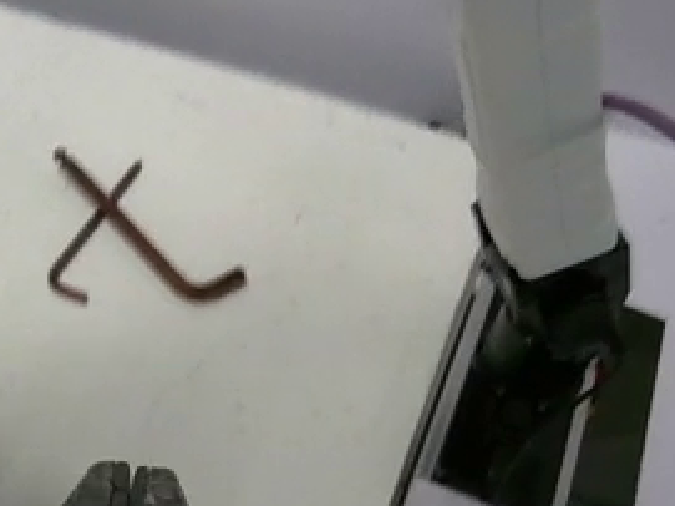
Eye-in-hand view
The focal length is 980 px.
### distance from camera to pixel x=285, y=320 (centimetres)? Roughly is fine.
67

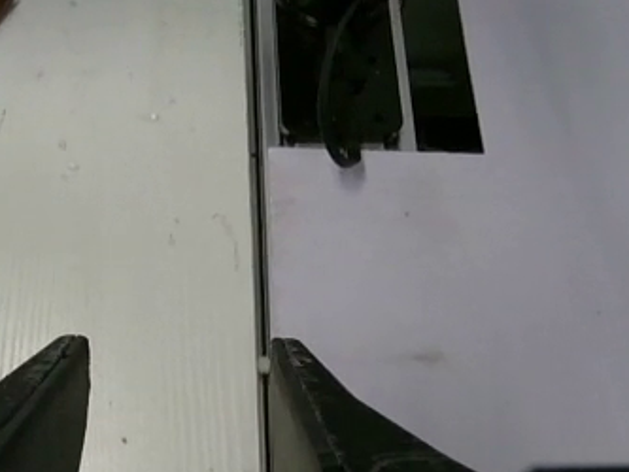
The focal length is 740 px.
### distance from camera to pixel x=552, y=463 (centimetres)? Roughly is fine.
38

